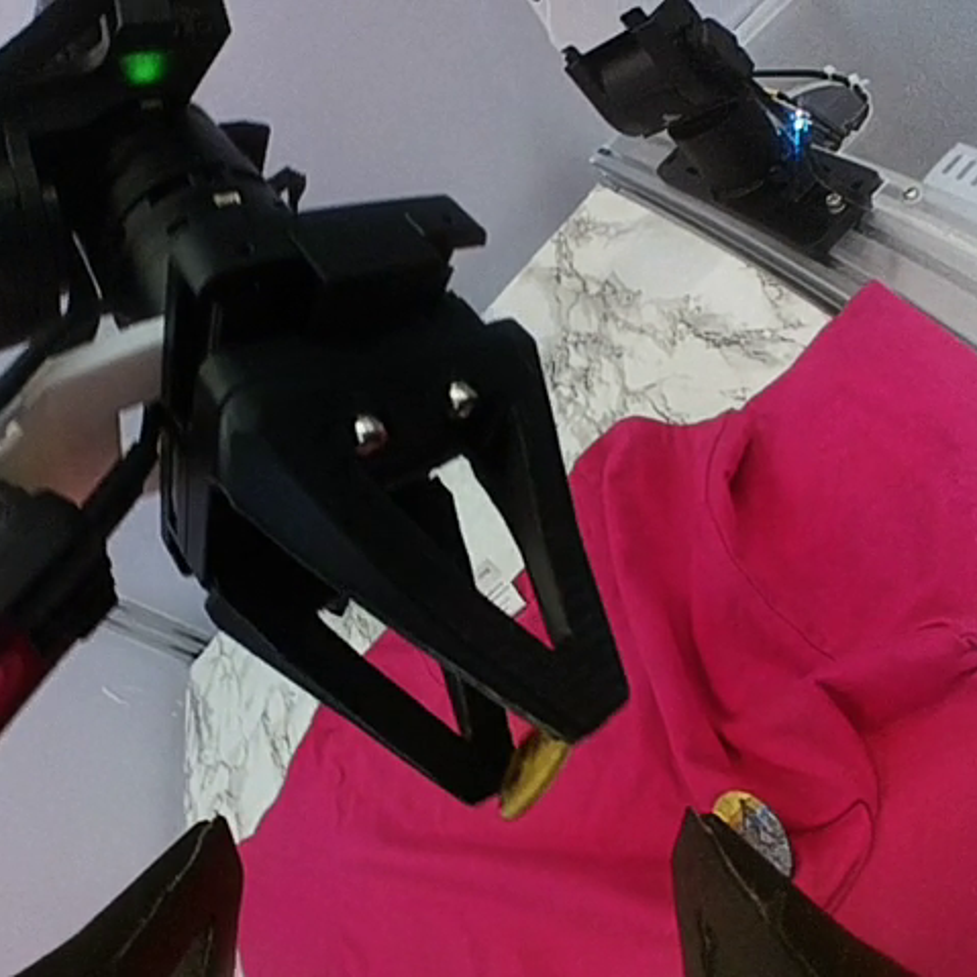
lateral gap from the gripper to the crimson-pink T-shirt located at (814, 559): 15.3 centimeters to the right
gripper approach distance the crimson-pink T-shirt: 16.6 centimeters
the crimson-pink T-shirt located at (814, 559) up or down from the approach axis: down
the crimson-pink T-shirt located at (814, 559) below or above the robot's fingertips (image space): above
